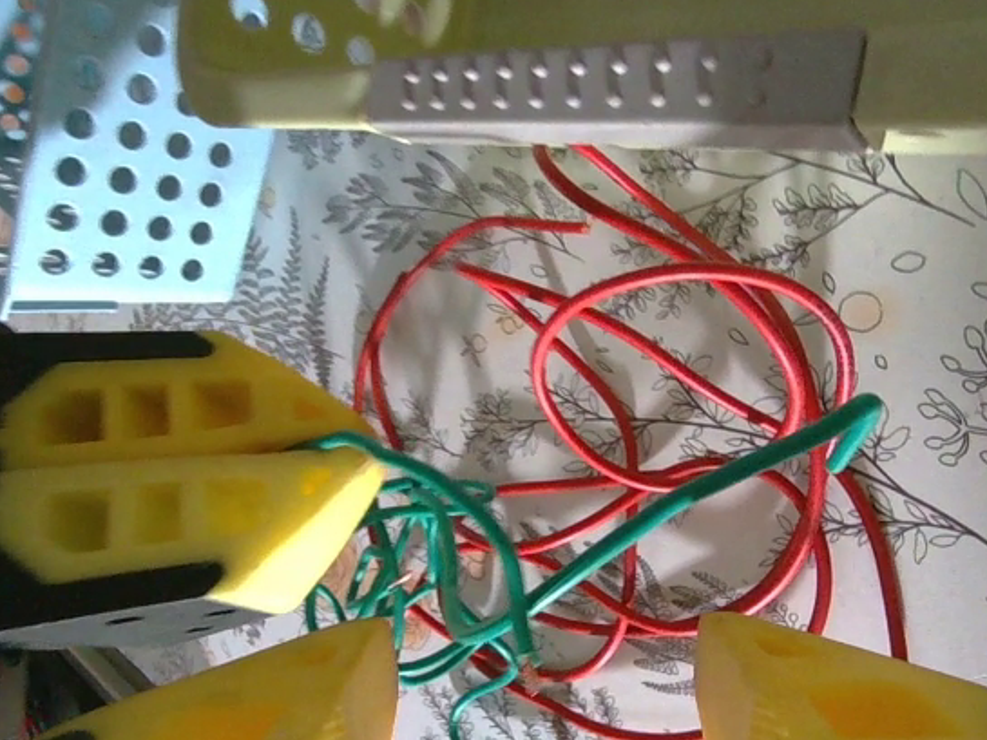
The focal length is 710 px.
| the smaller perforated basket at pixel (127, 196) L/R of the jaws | left |
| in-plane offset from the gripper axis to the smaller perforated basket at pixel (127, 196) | left: 13.5cm, up: 2.9cm |
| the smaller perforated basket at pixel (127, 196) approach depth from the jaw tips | 16.7cm |
